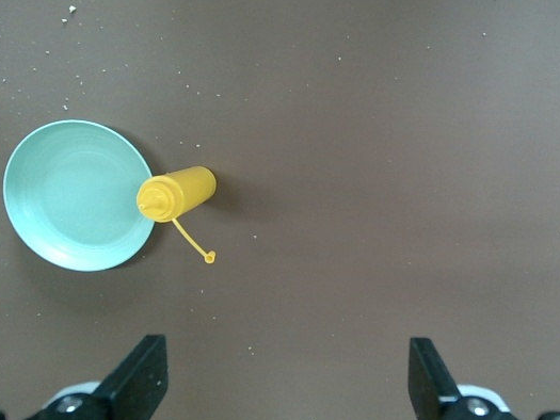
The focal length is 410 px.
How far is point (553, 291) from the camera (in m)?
0.580
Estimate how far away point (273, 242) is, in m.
0.565
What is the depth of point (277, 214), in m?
0.558
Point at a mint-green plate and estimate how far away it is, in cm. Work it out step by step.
Pixel: (74, 176)
Endpoints: (74, 121), (81, 270)
Size in pixels = √((81 − 74)² + (270 − 121)²) = 149 px
Actual size ≈ 19.6 cm
Distance from the camera = focal length × actual size ÷ size in pixels = 410 × 19.6 ÷ 149 = 53.9 cm
